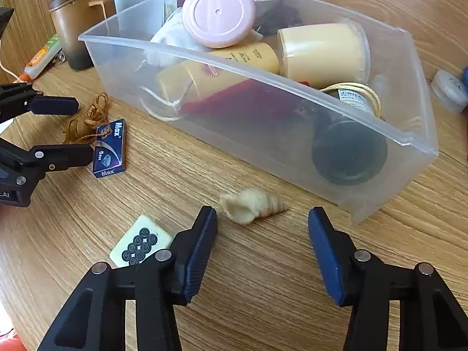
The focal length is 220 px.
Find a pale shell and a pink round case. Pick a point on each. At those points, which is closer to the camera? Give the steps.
Pale shell: at (252, 205), depth ≈ 12.3 cm
Pink round case: at (219, 18), depth ≈ 15.0 cm
Depths: 12.3 < 15.0
Closer: pale shell
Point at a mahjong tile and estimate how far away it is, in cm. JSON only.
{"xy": [140, 243], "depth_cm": 9.7}
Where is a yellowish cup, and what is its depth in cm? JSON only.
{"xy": [323, 53], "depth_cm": 14.9}
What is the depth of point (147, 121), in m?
0.17
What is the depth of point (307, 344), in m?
0.09
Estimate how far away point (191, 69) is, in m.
0.10
